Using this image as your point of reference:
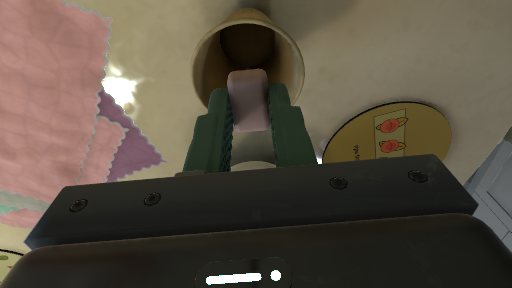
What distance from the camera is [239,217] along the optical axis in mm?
66

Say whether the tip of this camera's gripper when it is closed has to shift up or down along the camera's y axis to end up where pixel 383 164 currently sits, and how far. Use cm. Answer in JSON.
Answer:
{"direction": "down", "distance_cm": 3.2}

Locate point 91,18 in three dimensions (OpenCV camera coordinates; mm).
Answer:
(-143, -109, 235)

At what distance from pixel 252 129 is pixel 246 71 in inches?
1.33

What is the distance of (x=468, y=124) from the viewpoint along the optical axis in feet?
1.046

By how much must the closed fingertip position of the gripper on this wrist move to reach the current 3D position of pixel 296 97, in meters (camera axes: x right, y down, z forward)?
(0.032, -0.006, 0.026)

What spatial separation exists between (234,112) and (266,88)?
0.075 feet

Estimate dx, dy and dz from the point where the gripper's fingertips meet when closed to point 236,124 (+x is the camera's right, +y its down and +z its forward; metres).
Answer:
(-0.008, 0.015, -0.003)

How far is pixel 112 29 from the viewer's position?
0.243 m

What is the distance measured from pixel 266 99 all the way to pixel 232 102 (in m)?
0.019

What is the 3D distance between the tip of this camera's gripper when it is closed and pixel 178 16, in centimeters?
13.2

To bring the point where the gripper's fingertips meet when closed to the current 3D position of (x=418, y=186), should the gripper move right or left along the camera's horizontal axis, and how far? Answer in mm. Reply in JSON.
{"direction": "right", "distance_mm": 45}

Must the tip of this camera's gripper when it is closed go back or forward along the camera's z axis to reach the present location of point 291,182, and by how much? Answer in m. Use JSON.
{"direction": "back", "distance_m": 0.088}

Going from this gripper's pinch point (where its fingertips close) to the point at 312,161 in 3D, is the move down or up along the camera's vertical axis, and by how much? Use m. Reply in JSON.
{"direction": "down", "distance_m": 0.033}

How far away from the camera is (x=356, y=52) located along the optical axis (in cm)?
26.2

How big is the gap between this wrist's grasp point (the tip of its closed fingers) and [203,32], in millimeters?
123

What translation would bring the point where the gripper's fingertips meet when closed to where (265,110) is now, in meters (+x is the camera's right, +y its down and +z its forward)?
(0.009, 0.007, -0.008)

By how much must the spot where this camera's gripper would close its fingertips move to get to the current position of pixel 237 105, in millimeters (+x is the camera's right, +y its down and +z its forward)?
(-7, 5, -11)

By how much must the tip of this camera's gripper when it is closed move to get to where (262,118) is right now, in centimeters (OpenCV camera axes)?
(0.7, 1.1, -0.6)

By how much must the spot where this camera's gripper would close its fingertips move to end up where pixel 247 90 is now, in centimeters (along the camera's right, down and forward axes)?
(-0.1, -0.3, -1.7)
